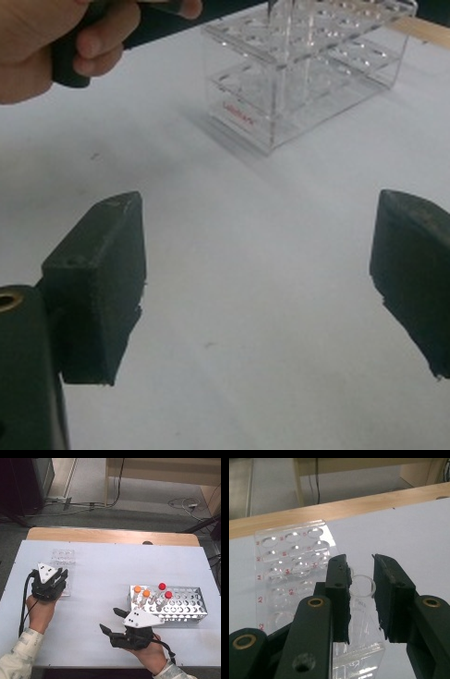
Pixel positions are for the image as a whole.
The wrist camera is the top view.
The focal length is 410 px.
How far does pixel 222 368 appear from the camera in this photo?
0.649 feet

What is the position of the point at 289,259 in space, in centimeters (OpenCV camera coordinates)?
(3.8, 2.1, 24.1)

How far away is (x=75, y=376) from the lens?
7.8cm

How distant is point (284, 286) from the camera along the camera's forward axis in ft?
0.75

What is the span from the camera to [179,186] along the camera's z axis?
288mm

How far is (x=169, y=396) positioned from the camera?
0.19 meters

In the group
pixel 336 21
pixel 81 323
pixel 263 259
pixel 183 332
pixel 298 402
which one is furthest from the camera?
pixel 336 21

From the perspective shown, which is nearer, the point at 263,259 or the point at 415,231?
the point at 415,231

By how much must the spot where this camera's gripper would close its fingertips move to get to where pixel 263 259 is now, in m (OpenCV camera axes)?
(0.013, 0.012, 0.129)

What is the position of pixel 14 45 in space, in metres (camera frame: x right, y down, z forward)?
(-0.101, -0.086, 0.196)

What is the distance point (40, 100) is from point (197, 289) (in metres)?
0.26

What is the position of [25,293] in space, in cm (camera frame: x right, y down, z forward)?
(-3.6, 1.2, 7.3)

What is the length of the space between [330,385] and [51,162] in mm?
251

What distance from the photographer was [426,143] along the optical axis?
312mm

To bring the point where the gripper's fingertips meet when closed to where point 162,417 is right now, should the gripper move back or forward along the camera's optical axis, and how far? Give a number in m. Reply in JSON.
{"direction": "forward", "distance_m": 0.071}

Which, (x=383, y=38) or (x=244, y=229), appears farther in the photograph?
(x=383, y=38)

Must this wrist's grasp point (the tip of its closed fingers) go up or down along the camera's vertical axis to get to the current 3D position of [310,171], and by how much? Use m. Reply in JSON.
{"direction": "up", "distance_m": 0.047}

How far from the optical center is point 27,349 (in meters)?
0.06

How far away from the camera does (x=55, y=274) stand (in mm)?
73

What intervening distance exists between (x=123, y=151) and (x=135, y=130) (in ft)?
0.09

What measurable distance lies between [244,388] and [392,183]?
178 mm

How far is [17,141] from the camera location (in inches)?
13.02

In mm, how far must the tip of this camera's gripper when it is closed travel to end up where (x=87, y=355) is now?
53

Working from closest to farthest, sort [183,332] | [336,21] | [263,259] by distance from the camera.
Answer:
[183,332] → [263,259] → [336,21]

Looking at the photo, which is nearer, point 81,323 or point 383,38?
point 81,323

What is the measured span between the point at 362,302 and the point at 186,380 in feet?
0.33

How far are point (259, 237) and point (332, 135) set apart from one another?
0.12 metres
